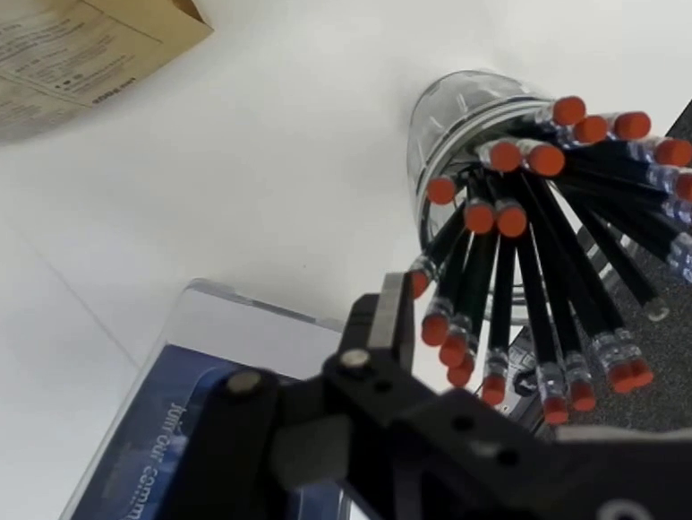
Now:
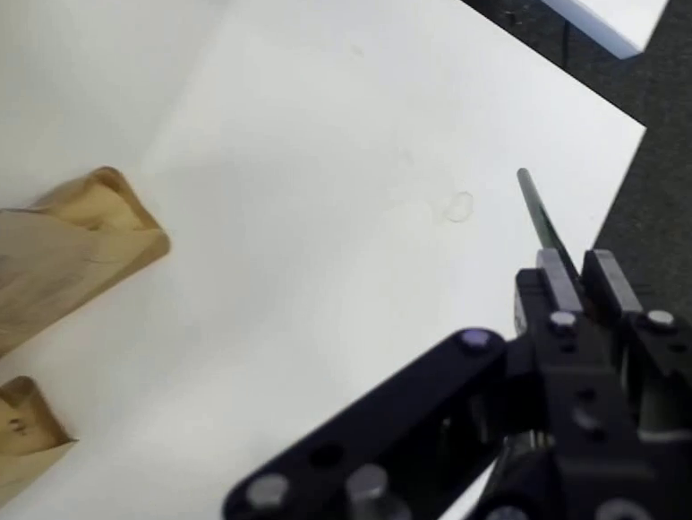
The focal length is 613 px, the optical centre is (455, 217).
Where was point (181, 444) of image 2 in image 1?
[313, 60]
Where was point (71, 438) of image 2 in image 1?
[203, 24]
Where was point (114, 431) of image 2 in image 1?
[246, 31]
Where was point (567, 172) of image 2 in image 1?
out of view
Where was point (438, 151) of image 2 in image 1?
out of view
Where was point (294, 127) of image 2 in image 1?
out of view
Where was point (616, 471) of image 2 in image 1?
on the gripper
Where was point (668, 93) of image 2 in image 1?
out of view
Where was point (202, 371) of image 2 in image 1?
out of view
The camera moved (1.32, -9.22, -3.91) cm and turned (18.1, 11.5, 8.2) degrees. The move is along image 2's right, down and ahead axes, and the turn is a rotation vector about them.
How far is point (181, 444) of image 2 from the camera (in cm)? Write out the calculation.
Same point in image 1: (313, 60)
Lens distortion: small
Corrected for the turn = (313, 60) rotated by (-18.1, -11.5, -8.2) degrees = (172, 285)
Parallax in y = 285 − 444 = -159 px
Pixels from centre = 285 − 217 = 68 px
Depth = (focal length × move down − pixels from centre × move ahead) ÷ parallax = (613 × (-9.22) − 68 × (-3.91)) ÷ (-159) = (-5651.86 − (-265.88)) ÷ (-159) = -5385.98 ÷ (-159) = 33.9 cm
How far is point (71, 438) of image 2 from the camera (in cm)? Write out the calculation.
Same point in image 1: (203, 24)
Lens distortion: small
Corrected for the turn = (203, 24) rotated by (-18.1, -11.5, -8.2) degrees = (44, 263)
Parallax in y = 263 − 438 = -175 px
Pixels from centre = 263 − 217 = 46 px
Depth = (focal length × move down − pixels from centre × move ahead) ÷ parallax = (613 × (-9.22) − 46 × (-3.91)) ÷ (-175) = (-5651.86 − (-179.86)) ÷ (-175) = -5472 ÷ (-175) = 31.3 cm
